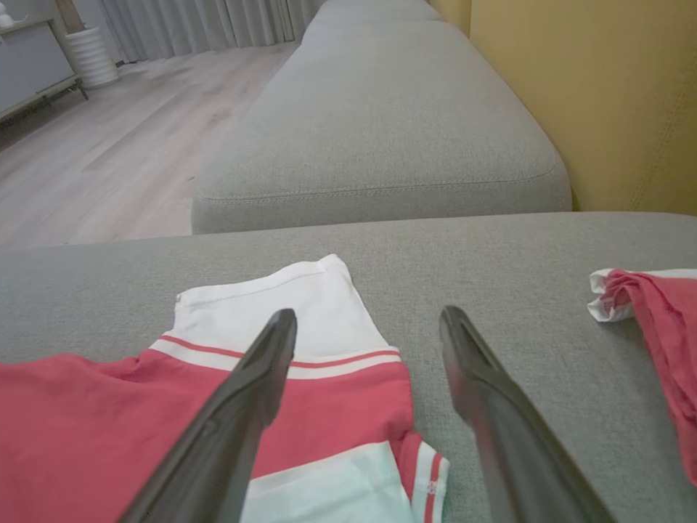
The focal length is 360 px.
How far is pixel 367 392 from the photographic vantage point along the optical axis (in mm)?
191

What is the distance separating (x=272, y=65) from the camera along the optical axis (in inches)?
101.59

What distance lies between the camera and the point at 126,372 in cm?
21.7

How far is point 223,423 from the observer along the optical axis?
6.8 centimetres

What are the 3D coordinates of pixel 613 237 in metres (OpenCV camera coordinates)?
(0.231, -0.022, 0.301)

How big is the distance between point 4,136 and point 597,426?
3.061 m

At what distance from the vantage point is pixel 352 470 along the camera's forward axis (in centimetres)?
15.4

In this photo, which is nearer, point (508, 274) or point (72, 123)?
point (508, 274)

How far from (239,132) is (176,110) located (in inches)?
67.73

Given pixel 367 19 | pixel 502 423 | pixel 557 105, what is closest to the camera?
pixel 502 423

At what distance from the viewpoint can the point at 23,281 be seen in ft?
1.137

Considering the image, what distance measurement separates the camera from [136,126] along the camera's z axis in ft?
6.317

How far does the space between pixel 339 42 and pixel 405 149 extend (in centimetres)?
70.5

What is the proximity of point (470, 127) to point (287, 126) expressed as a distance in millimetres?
286

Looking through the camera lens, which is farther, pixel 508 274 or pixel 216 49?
pixel 216 49

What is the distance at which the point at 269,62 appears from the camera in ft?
8.849

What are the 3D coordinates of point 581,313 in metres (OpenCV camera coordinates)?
(0.157, 0.035, 0.231)

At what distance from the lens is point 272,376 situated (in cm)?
8.3

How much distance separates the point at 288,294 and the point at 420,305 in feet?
0.324

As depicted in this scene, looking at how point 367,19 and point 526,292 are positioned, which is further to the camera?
point 367,19

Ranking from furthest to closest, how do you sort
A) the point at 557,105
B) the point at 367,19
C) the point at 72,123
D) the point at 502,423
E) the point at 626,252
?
the point at 72,123
the point at 367,19
the point at 557,105
the point at 626,252
the point at 502,423

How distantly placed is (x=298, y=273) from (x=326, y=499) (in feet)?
0.565

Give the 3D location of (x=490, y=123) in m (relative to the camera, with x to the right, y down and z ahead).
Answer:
(0.211, -0.204, 0.538)
